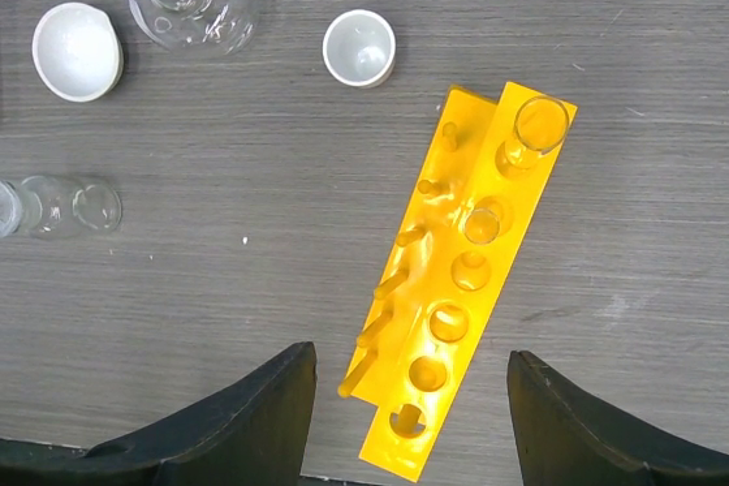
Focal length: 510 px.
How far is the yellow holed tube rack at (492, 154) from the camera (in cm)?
28.4
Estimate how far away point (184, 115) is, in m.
0.37
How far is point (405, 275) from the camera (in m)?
0.36
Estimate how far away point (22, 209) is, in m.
0.31
